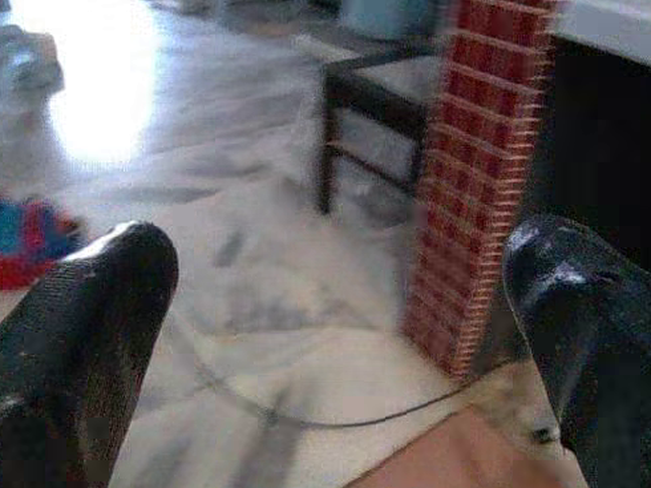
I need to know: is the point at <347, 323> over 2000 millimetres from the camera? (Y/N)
N

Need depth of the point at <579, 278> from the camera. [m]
0.080 metres

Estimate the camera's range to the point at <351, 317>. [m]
1.132 metres

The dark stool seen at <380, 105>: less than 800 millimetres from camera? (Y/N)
N

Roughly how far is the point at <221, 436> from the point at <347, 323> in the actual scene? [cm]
33.9 centimetres

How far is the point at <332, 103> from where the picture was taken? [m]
1.226 metres

